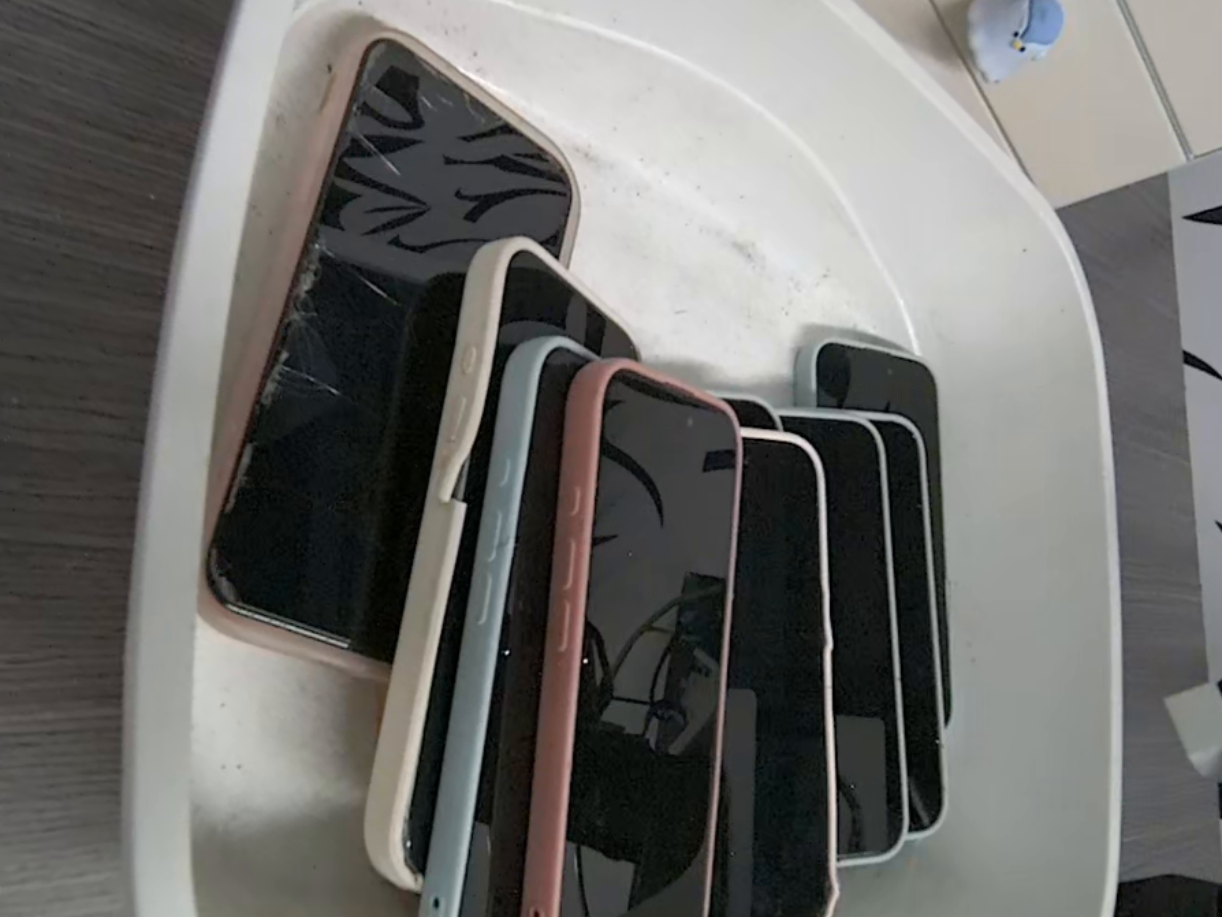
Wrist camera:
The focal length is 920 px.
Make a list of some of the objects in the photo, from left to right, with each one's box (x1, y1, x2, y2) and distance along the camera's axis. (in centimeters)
smartphone: [205, 38, 575, 664]; 21.4 cm
smartphone: [364, 239, 633, 891]; 22.9 cm
smartphone: [780, 410, 910, 865]; 31.4 cm
smartphone: [797, 342, 954, 722]; 35.6 cm
smartphone: [838, 411, 946, 836]; 35.0 cm

